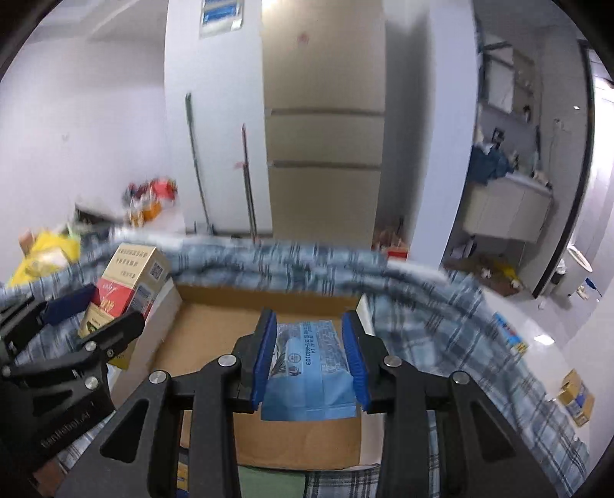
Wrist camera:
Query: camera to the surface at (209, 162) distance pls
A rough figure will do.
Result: It's about 1.54m away.
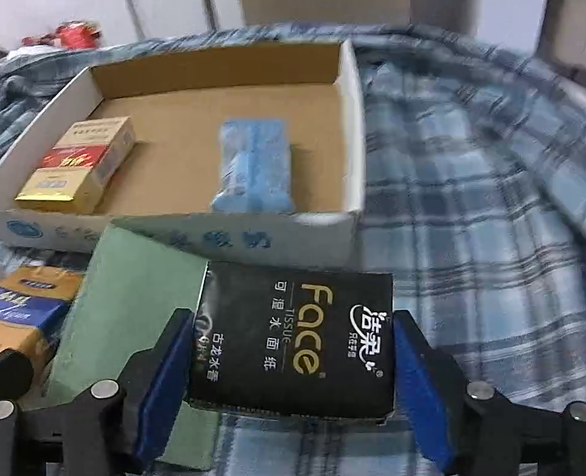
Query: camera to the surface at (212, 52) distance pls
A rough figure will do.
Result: It's about 0.28m away.
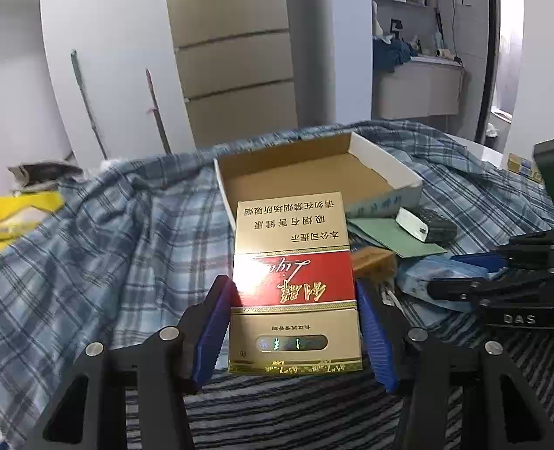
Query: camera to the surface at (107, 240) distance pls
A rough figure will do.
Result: It's about 0.31m away.
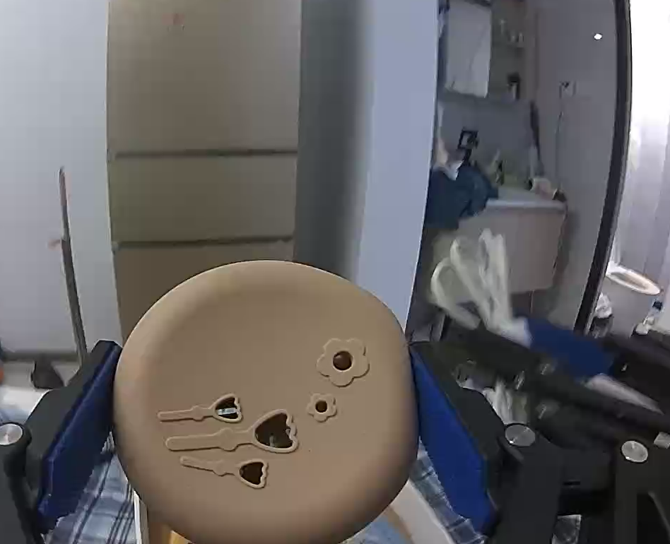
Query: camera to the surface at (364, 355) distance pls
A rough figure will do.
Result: It's about 0.11m away.
